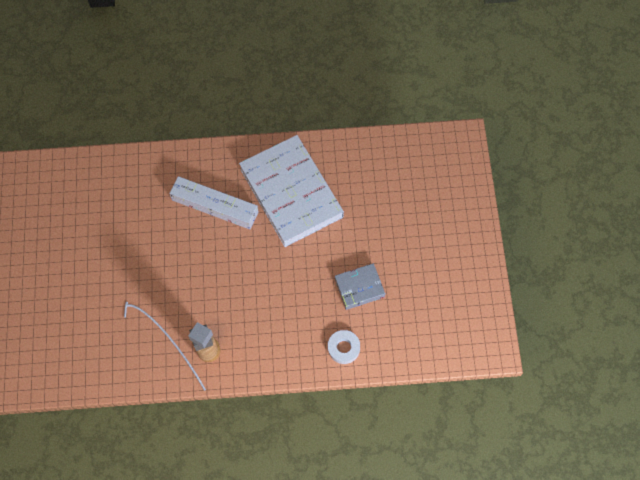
Would you say the spot at pixel (505, 76) is behind the cube located at (200, 335), depth-wise, from the camera's view?
Answer:
yes
Would the spot at pixel (252, 166) be farther from the viewpoint than the spot at pixel (167, 127)?
Answer:
no
Based on this photo, what's the distance between the box located at (214, 202) and the cube located at (200, 335), in feet? Just the number.
Answer:
1.2
Kindly provide the distance between the spot at pixel (279, 223) and the spot at pixel (228, 211). Use feet. Just the number.
Answer:
0.4
In this picture, how far from the camera is the box located at (214, 202), in feet? Just the number.
Answer:
7.0
